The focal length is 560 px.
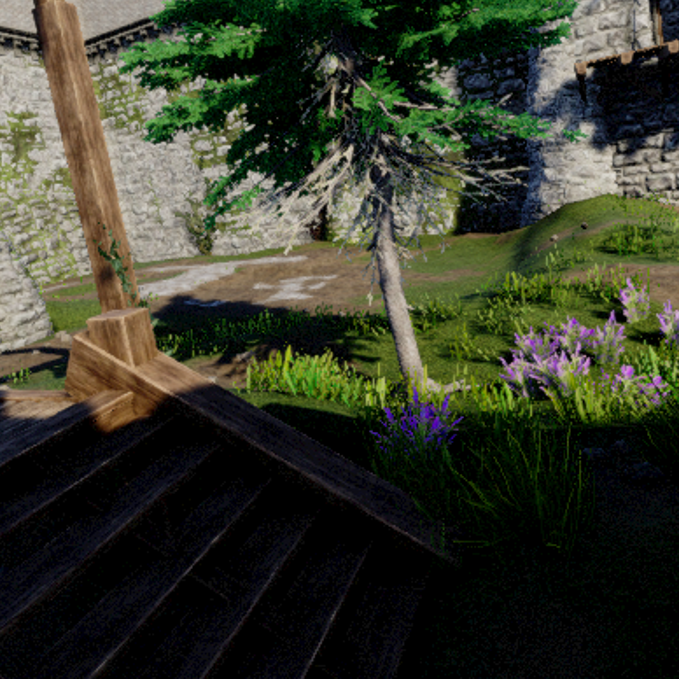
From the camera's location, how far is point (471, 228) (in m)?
26.0

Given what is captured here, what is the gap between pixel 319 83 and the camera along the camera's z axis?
7.40 m

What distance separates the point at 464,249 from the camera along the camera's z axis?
23.4 metres

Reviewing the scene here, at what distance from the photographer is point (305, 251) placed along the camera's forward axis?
85.0 ft

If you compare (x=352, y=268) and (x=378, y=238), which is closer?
(x=378, y=238)

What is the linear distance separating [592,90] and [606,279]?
1297cm

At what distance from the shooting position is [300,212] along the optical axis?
2895 cm

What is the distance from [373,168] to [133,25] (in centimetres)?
2875

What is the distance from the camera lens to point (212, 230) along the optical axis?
31131 millimetres

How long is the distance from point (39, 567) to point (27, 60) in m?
33.2

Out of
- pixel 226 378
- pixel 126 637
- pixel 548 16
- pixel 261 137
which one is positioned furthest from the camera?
pixel 226 378

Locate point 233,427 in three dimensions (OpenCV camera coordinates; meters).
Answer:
(-0.73, 0.58, 3.94)

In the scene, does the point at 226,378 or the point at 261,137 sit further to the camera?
the point at 226,378

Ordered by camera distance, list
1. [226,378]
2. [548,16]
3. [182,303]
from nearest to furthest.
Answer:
[548,16] → [226,378] → [182,303]

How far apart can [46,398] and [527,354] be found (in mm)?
6366

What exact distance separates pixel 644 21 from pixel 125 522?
22675mm

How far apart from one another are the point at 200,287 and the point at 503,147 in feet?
47.8

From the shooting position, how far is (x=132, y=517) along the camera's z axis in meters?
3.21

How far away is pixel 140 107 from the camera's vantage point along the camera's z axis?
30533 mm

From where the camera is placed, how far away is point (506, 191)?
81.6ft

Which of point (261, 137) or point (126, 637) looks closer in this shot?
point (126, 637)

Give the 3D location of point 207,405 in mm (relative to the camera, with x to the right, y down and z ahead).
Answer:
(-946, 440, 4052)

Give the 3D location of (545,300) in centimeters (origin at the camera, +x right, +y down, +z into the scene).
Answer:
(374, -78, 1031)
